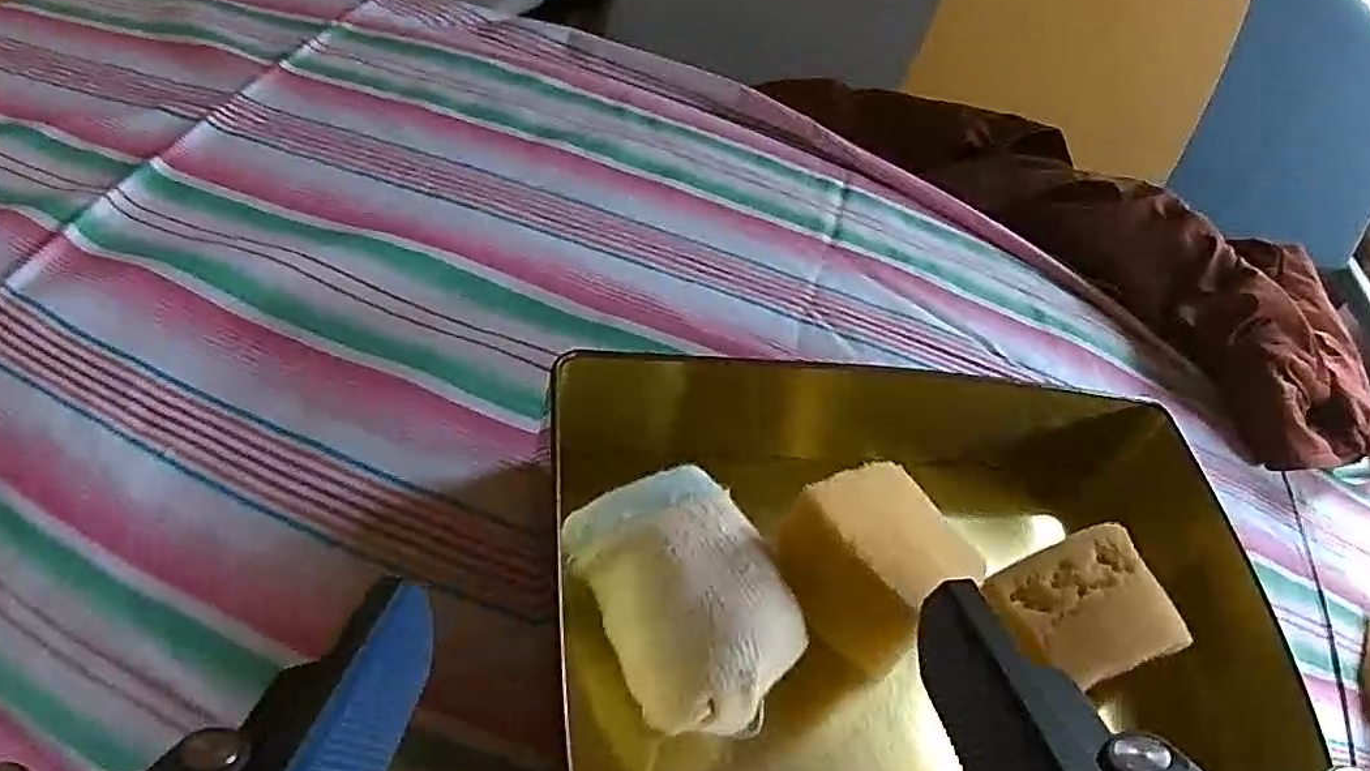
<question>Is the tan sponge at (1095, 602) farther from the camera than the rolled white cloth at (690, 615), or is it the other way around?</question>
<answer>the tan sponge</answer>
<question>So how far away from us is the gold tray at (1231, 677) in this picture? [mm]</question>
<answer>approximately 255 millimetres</answer>
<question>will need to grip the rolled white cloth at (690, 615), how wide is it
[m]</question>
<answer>approximately 0.052 metres</answer>
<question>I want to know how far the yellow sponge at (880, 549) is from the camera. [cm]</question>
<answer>approximately 22.3 centimetres</answer>
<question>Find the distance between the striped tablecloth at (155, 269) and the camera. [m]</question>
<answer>approximately 0.285 metres</answer>
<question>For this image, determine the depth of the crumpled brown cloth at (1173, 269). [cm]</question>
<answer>approximately 45.2 centimetres</answer>
